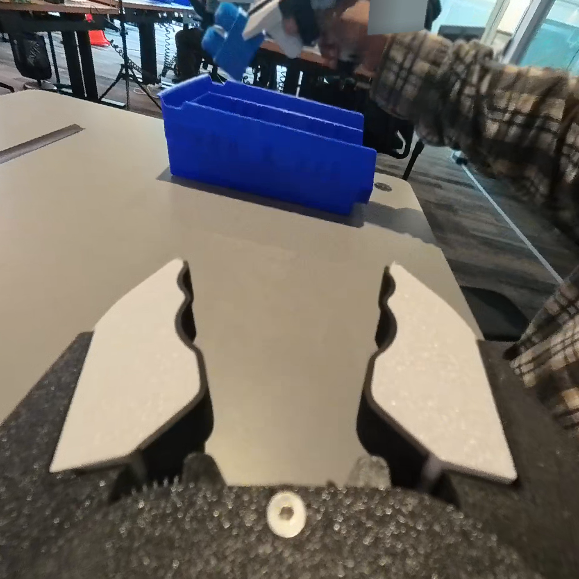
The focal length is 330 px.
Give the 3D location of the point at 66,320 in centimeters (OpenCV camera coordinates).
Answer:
(-16.8, 2.3, 25.0)

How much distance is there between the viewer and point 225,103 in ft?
1.902

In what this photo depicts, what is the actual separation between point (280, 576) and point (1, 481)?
0.049 metres

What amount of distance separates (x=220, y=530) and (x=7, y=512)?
35 millimetres

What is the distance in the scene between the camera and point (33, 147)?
17.81 inches

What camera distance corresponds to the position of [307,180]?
450 millimetres

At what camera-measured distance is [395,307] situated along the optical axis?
0.100 meters

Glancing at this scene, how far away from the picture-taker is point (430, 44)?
385 millimetres

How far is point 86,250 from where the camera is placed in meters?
0.315

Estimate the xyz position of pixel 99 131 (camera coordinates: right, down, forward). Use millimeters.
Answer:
(-312, -259, 541)

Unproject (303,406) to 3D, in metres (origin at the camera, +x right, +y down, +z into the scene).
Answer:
(0.010, 0.083, 0.235)

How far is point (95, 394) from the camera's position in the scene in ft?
0.233

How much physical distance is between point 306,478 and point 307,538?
0.171m

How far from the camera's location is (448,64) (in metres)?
0.387

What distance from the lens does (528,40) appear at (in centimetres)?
307.8

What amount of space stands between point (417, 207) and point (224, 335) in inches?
17.61

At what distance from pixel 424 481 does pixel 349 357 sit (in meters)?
0.217

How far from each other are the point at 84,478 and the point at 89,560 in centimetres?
1.6
